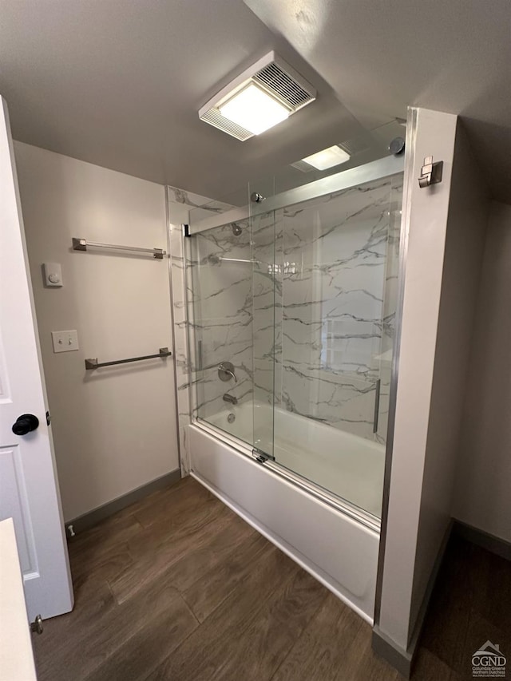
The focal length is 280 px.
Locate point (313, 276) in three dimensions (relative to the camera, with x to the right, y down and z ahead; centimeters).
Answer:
(47, -52, 225)

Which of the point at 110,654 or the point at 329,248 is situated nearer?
the point at 110,654

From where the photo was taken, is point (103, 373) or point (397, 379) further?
point (103, 373)

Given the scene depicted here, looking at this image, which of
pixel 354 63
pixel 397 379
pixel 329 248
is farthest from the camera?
pixel 329 248

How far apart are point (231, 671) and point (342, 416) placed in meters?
1.52

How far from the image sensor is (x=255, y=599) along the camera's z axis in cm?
135

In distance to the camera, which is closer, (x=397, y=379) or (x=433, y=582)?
(x=397, y=379)

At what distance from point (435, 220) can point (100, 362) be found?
1.87 m

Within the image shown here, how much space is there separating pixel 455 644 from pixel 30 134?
9.85ft

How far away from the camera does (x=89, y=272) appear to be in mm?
1675

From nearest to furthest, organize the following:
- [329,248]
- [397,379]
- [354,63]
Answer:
[354,63] → [397,379] → [329,248]

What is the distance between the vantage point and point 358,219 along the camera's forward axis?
1.95m

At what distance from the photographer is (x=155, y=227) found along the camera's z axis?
76.5 inches

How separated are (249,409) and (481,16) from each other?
2.41 m

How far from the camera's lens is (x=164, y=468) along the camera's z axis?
218 centimetres

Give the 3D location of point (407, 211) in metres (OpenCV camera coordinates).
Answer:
(0.50, -0.43, 0.91)

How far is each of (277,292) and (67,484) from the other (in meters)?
2.02

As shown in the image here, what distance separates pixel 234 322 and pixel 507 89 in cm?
207

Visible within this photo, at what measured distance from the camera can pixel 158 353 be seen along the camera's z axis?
2051mm

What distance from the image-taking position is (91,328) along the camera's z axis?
172cm

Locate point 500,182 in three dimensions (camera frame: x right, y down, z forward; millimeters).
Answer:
(1072, -693, 1208)

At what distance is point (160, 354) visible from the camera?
204 cm

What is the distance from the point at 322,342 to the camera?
7.42ft
